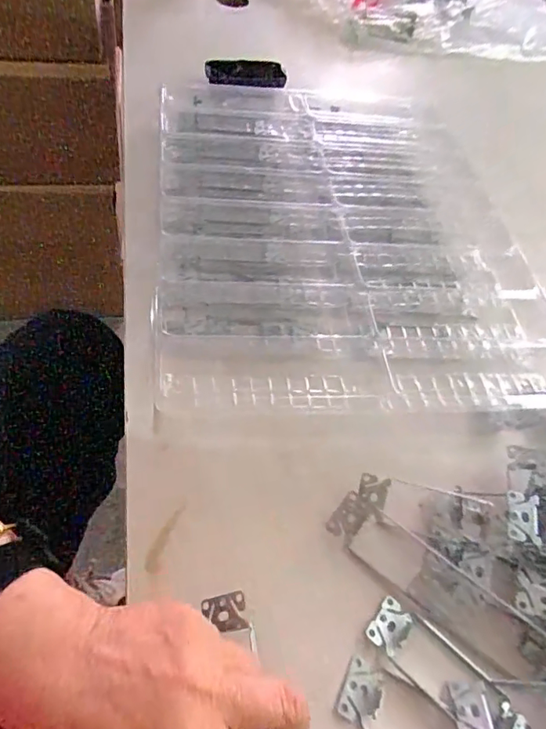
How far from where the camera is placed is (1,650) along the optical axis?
0.728ft

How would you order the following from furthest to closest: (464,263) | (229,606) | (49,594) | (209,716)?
(464,263) > (229,606) > (49,594) > (209,716)

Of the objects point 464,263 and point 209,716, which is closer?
point 209,716

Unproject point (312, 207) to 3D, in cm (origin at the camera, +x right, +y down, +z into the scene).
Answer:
(3.9, -16.0, 49.7)

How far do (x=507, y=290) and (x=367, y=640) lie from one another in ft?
1.139

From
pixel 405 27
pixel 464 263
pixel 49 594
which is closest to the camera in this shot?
pixel 49 594

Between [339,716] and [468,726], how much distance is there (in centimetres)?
7.3

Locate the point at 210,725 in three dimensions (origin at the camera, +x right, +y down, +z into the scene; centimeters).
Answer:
(-2.7, 15.2, 21.6)

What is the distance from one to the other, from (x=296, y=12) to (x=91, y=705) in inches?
40.20

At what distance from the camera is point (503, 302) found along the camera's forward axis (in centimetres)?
50.1

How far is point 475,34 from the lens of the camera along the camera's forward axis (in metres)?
0.900

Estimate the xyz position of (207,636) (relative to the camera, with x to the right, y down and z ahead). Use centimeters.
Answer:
(-3.4, 13.6, 25.5)

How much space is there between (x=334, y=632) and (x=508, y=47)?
0.943 metres

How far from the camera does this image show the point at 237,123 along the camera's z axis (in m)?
0.544

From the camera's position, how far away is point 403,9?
0.861 meters

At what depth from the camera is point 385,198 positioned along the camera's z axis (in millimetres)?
529

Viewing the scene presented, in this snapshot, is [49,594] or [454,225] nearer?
[49,594]

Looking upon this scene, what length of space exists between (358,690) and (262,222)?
38.1cm

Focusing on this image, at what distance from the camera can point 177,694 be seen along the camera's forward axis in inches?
8.60

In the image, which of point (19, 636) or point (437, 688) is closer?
point (19, 636)

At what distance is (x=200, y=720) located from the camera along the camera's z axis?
0.216 meters

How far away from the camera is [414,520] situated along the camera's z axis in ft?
1.270

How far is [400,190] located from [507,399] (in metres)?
0.255
